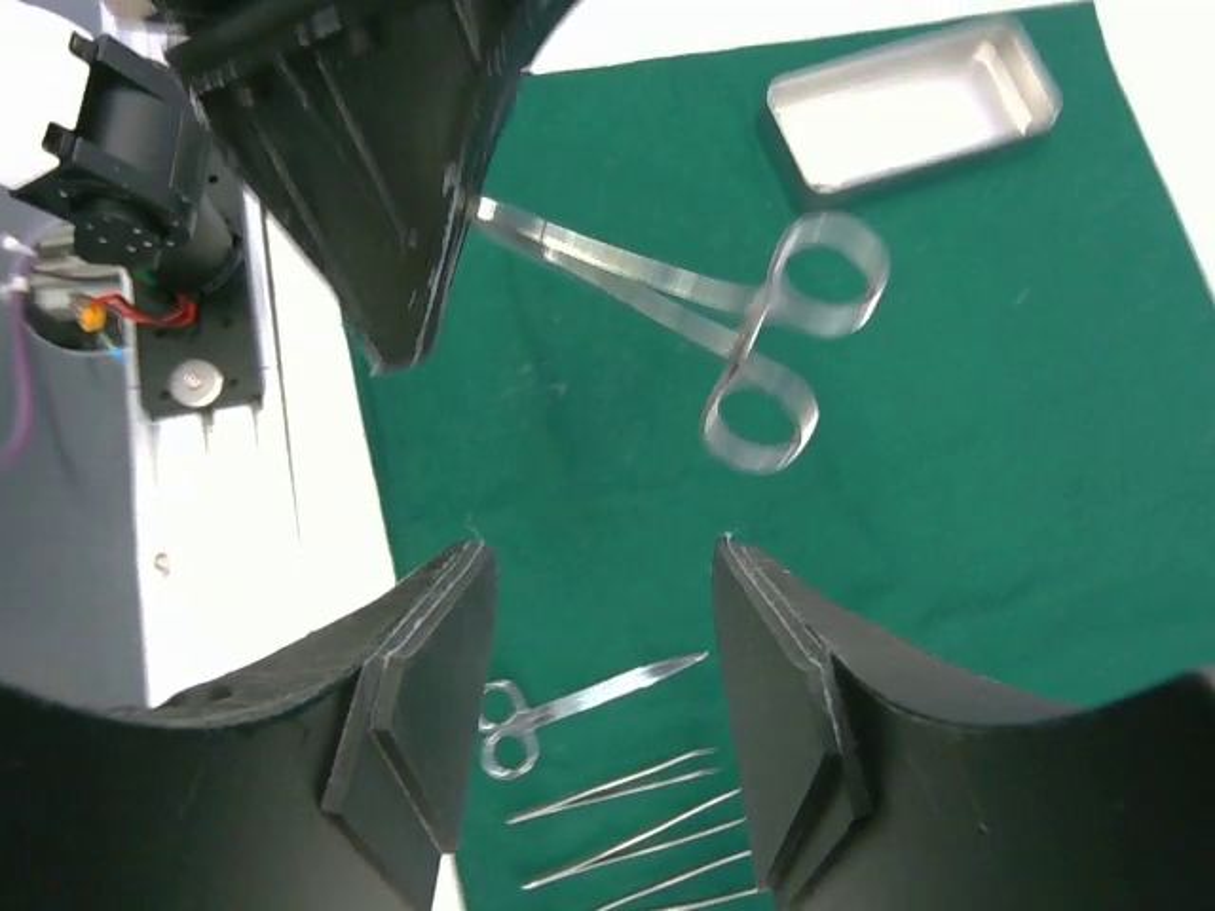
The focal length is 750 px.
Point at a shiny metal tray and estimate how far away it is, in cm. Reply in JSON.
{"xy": [963, 90], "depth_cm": 55.2}
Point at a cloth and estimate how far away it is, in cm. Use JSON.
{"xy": [997, 494], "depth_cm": 48.1}
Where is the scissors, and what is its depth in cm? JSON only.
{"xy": [524, 720], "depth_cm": 42.2}
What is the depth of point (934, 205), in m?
0.526
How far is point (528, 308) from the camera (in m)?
0.480
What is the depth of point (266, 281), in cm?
47.3
